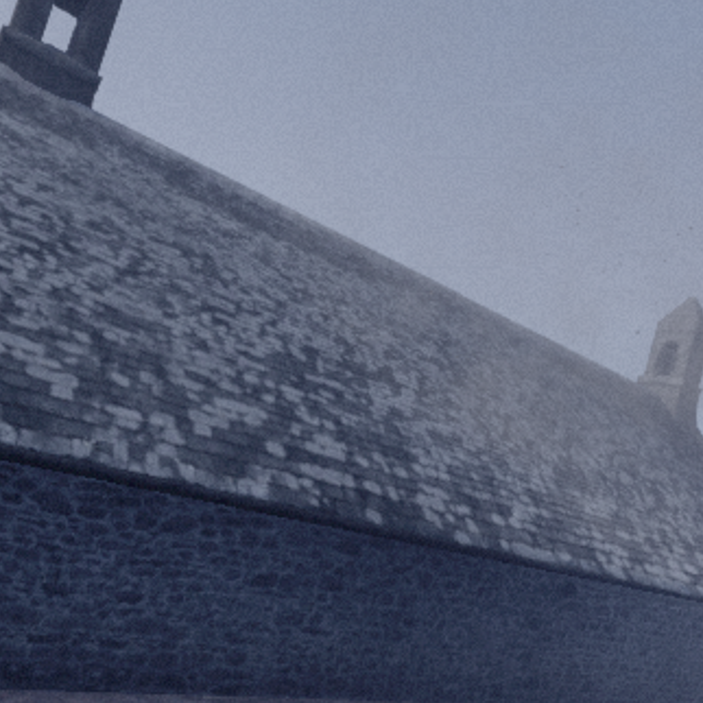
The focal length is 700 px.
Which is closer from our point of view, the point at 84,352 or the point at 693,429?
the point at 84,352

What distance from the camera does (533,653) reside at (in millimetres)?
13509

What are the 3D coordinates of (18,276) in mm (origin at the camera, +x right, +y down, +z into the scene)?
(-4760, -1031, 10418)

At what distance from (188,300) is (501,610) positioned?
8.19 meters

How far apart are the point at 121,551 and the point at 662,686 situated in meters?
13.8

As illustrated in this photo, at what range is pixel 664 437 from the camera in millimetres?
22892

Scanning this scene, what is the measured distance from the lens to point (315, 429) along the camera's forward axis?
11.9 meters

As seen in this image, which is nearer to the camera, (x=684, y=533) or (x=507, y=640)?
(x=507, y=640)

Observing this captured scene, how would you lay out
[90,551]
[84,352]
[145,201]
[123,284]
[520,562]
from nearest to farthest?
[90,551], [84,352], [123,284], [520,562], [145,201]

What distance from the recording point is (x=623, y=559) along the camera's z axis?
1531 centimetres

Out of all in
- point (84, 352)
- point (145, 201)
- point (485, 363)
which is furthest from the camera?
point (485, 363)

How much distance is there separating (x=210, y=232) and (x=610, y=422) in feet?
42.9

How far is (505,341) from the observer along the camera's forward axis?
20.4 meters

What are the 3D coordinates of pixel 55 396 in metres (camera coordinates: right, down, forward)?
(-3.78, 0.62, 9.16)

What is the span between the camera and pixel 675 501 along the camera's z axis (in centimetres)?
1967

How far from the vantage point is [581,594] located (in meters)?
14.2

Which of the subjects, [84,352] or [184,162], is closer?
[84,352]

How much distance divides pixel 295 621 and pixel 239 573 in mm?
1330

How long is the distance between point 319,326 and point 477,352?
5.65 m

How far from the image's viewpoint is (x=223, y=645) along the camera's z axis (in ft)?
32.6

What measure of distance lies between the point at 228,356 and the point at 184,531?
3398 mm

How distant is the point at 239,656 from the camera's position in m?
10.1

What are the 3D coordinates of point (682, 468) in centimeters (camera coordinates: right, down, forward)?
(1076, 385, 2191)
